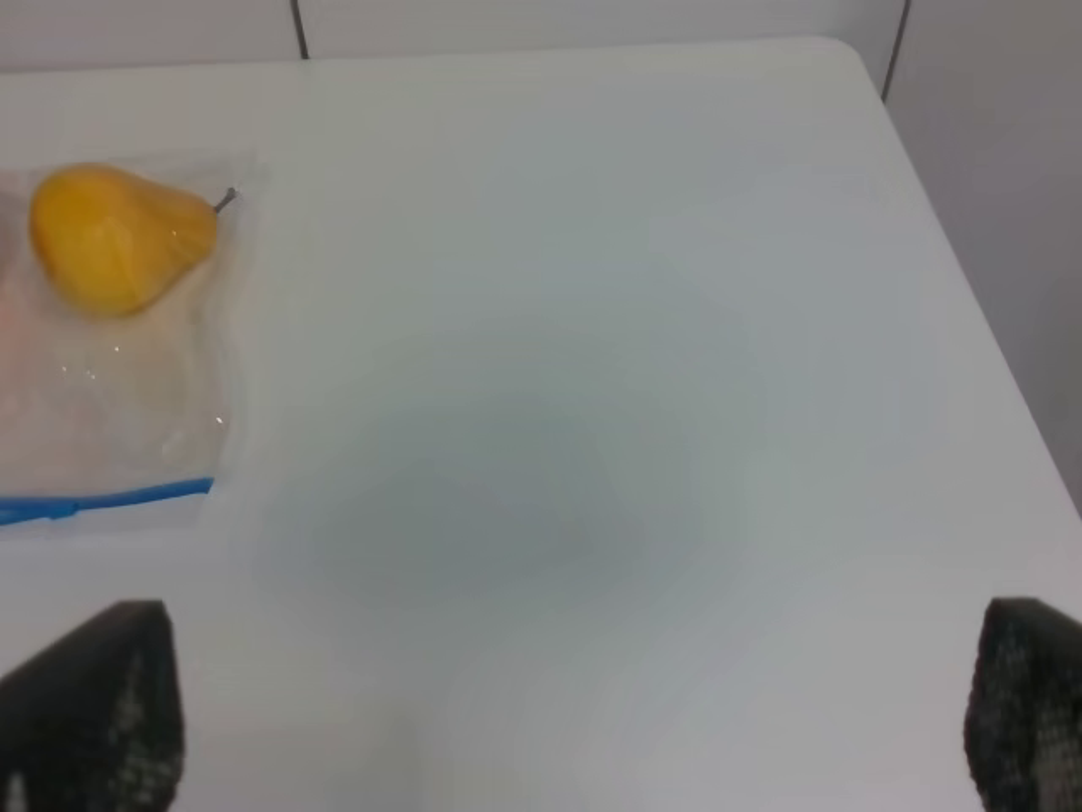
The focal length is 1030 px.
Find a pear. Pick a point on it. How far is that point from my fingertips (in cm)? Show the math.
Where the fingertips would meet: at (566, 663), depth ≈ 12.0 cm
Pear: at (120, 235), depth ≈ 46.1 cm
Ahead = object depth - fingertip depth = 46.1 - 12.0 = 34.1 cm
Right of the fingertips ≈ -19.1 cm
Down from the fingertips ≈ -10.6 cm
Total distance = sqrt(ahead^2 + right^2 + down^2) = sqrt(34.1^2 + (-19.1)^2 + (-10.6)^2) = 40.5 cm
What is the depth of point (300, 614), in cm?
42.0
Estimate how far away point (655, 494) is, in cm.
45.1
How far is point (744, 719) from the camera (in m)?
0.388
